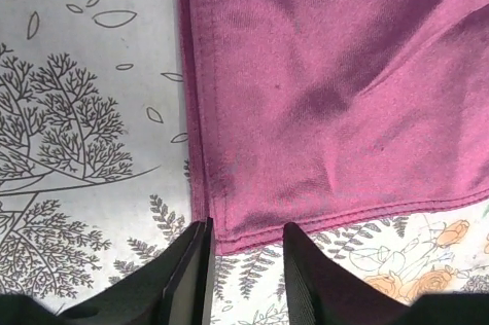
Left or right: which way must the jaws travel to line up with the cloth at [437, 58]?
Right
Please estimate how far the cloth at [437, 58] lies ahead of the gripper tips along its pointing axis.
~5.4cm
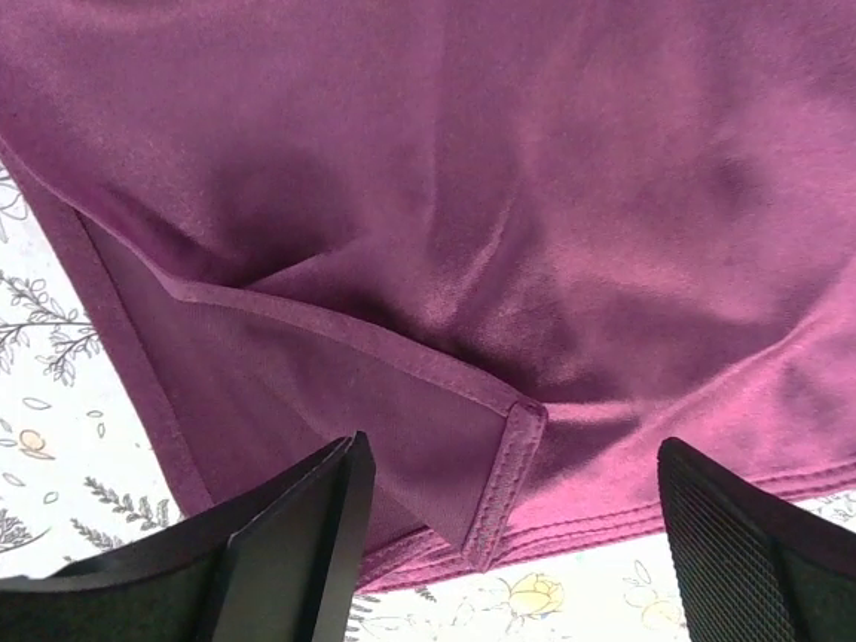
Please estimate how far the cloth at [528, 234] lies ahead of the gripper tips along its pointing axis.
~3.7cm
